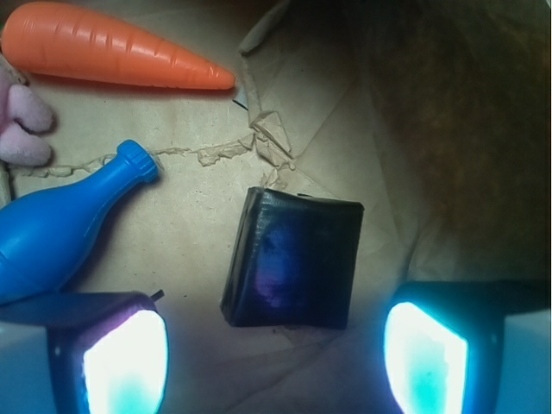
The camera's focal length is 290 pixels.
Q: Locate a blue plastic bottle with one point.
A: (60, 228)
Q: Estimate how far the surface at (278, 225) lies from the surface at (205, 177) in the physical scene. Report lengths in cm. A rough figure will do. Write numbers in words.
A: four centimetres
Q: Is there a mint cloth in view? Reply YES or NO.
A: NO
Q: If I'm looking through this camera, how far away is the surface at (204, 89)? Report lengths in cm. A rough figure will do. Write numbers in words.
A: eleven centimetres
